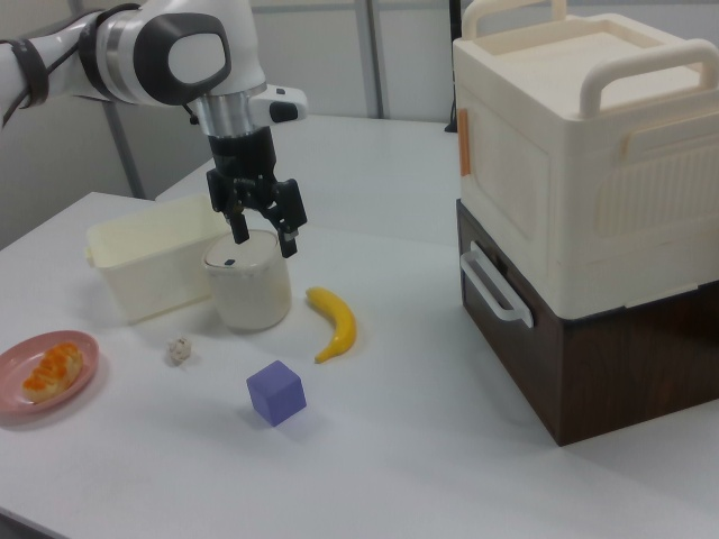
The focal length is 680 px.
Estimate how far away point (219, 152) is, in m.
0.809
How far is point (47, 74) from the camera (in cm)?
69.9
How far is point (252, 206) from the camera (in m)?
0.861
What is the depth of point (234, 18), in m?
0.733
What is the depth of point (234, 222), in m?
0.910
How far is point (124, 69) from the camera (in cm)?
67.8
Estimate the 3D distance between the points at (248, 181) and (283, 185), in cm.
5.5
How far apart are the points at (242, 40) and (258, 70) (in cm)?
4.4
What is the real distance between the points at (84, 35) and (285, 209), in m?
0.284
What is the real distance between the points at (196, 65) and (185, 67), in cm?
1.2
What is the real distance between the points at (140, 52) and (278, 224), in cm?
26.3
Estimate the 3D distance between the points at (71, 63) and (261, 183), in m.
0.243
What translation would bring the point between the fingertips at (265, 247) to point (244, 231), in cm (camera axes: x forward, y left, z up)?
2.3, 3.2, 2.2
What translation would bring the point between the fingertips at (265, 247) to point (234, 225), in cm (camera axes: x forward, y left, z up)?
0.6, 4.3, 3.0
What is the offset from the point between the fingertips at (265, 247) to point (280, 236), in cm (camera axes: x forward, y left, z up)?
-5.1, -2.5, 1.2
